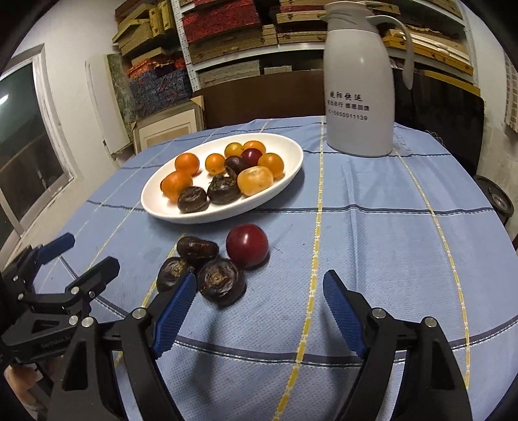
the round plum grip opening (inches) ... 1.5
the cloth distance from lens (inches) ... 6.8
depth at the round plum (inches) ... 6.5
